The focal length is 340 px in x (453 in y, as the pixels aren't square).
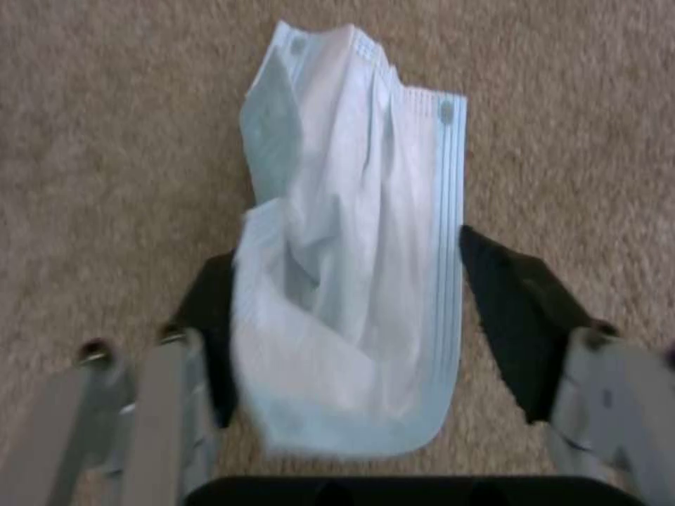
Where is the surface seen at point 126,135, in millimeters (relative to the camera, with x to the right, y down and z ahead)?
(-80, -33, 127)

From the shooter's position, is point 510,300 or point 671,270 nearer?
point 510,300

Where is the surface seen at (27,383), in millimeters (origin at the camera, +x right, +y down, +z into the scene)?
(-108, 34, 118)

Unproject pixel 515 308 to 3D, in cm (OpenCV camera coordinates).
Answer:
(4.8, 1.2, 9.4)

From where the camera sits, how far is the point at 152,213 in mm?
126

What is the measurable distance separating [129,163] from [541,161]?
16.4 centimetres

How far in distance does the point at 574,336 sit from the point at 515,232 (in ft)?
0.223

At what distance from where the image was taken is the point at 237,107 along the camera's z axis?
0.432 feet

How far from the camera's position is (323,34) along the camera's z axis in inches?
5.01

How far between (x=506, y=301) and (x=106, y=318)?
0.134m

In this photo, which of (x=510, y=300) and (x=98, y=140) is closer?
(x=510, y=300)

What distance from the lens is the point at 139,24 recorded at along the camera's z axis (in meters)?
0.130

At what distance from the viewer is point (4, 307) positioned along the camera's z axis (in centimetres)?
11.8

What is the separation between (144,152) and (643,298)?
0.206 m

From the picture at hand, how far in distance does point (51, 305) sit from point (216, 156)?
0.230 feet

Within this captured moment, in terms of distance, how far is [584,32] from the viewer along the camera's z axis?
15.0 cm

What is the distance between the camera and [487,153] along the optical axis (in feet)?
0.461

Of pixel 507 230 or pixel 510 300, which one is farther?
pixel 507 230

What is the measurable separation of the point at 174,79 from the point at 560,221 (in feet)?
0.529

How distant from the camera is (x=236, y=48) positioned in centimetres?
13.3

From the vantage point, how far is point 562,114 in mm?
146
